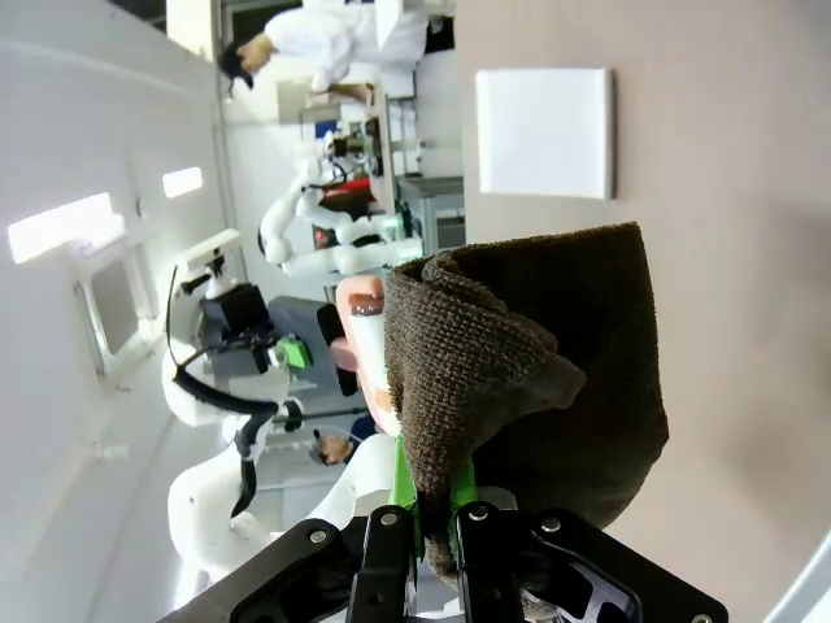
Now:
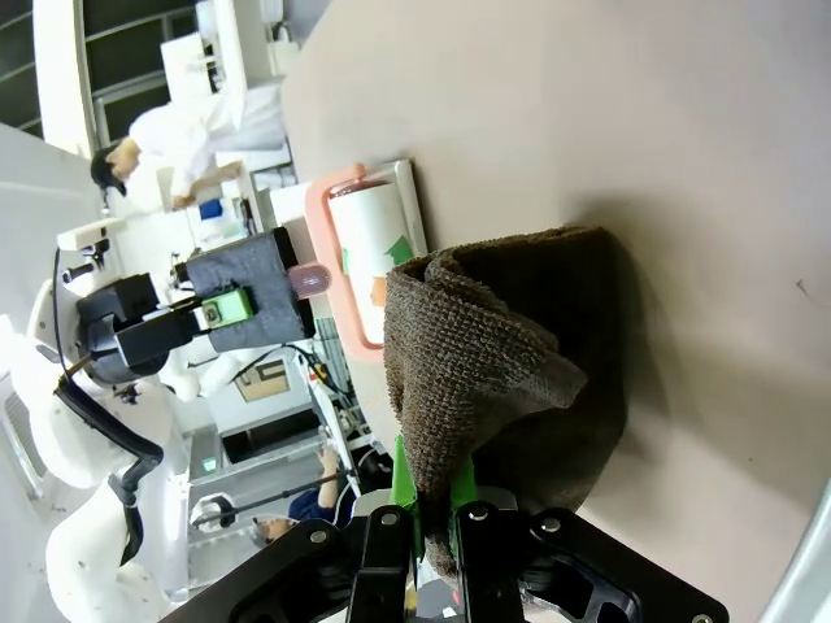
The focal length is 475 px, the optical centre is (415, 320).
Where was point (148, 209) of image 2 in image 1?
[264, 119]
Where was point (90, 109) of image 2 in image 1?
[217, 15]
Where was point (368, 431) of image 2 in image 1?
hidden
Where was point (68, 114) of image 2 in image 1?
[195, 18]
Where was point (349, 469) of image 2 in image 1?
hidden
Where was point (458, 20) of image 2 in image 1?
out of view
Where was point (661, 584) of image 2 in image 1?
on the gripper
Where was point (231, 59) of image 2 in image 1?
out of view
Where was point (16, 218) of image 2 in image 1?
[132, 106]
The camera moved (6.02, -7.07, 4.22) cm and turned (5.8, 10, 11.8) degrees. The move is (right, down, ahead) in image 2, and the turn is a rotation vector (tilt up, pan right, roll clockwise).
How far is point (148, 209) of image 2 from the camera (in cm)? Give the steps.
Match in image 1: (264, 119)
Lens distortion: too large to triangulate
Depth ≈ 520.6 cm
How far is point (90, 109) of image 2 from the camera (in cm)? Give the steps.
Match in image 1: (217, 15)
Lens distortion: too large to triangulate
Depth ≈ 445.9 cm
